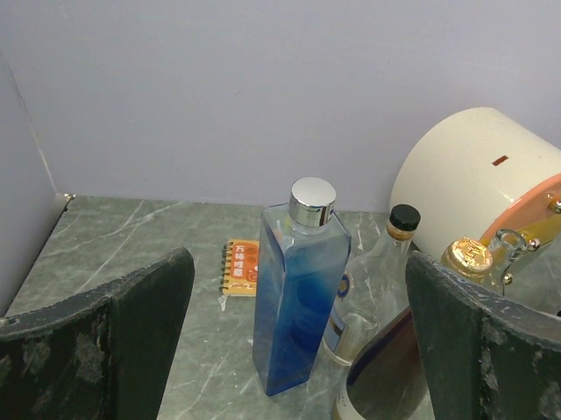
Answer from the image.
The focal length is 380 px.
Along the viewing direction, how far away is the spot at column 498, row 120? Close to 520 millimeters.
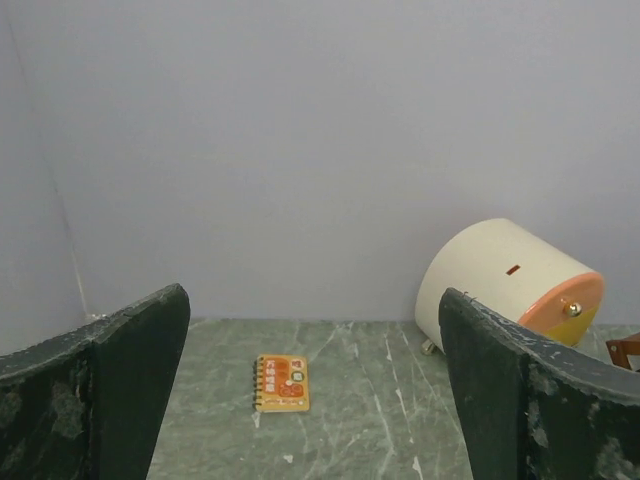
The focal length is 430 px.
Along the viewing direction, how far away is the spot at column 343, row 182? Close to 677 millimeters.
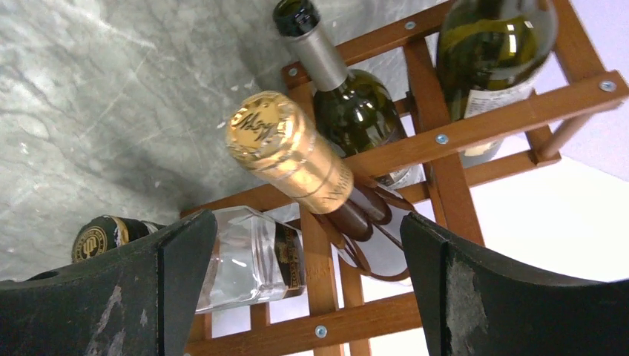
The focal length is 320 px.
Along the viewing direction, how far away is the spot at column 570, row 152? Close to 560 millimeters.
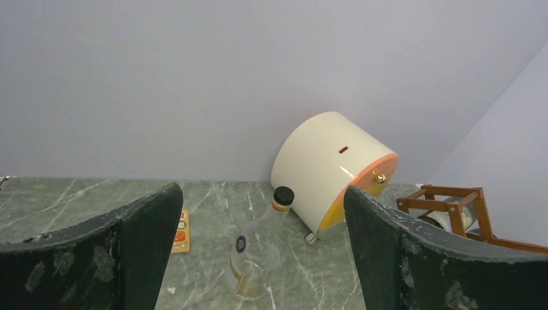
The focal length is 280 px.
Along the viewing direction, how far away is the spot at column 414, row 113? Close to 740 millimeters.
